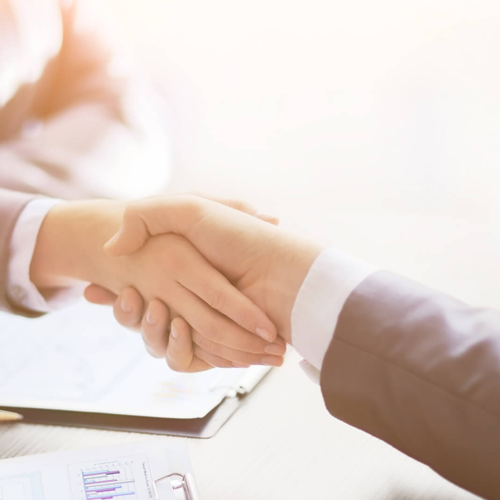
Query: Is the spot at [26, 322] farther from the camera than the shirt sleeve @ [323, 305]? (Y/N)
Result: Y
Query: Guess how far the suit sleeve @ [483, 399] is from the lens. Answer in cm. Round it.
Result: About 71cm
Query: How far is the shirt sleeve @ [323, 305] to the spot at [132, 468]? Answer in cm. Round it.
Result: About 17cm
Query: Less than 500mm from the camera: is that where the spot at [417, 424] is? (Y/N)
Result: N
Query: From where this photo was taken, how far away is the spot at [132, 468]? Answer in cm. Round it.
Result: About 77cm
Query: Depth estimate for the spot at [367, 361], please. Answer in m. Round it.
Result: About 0.76m
